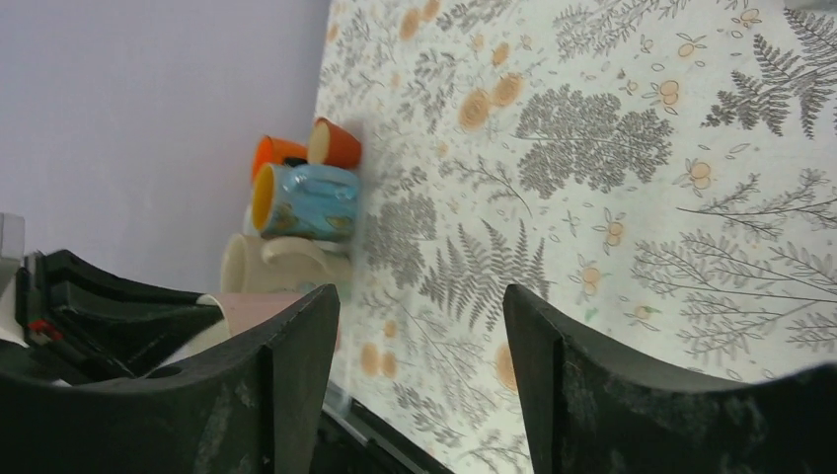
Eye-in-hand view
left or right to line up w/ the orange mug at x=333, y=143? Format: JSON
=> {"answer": "left"}
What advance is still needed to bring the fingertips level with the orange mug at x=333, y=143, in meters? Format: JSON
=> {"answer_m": 0.349}
